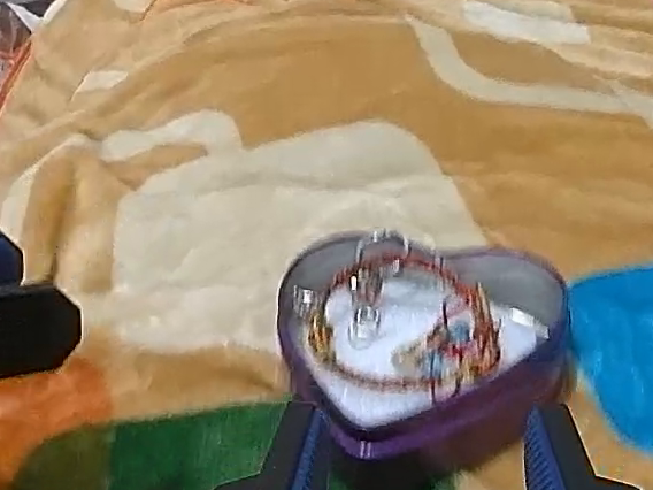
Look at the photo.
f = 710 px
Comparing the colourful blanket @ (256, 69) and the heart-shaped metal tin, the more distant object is the colourful blanket.
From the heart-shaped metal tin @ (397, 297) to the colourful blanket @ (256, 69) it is 202 millimetres.
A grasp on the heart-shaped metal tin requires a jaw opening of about 91 millimetres.
